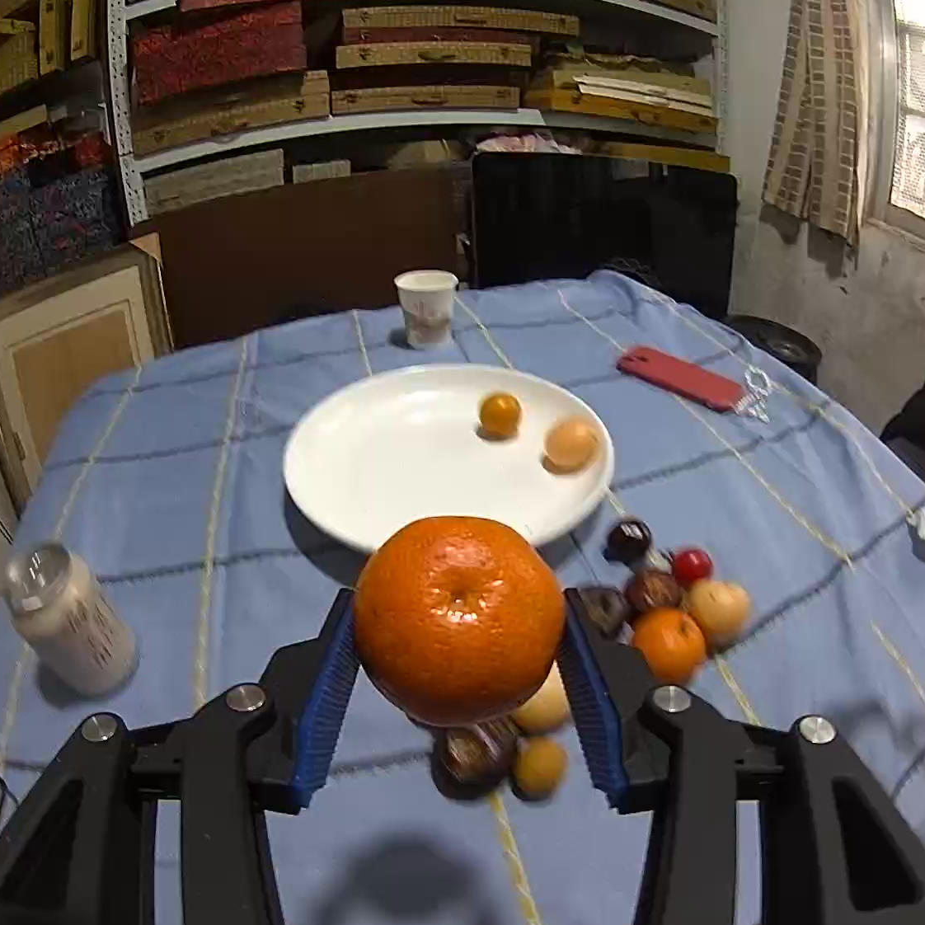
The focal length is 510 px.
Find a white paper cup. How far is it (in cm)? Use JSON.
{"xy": [424, 289], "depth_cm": 55.2}
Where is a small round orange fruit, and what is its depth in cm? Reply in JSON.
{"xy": [457, 605], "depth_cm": 9.3}
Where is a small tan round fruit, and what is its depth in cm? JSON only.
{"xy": [539, 769], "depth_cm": 21.3}
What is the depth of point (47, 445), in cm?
112.0
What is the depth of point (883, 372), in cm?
114.2
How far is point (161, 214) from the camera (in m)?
1.049
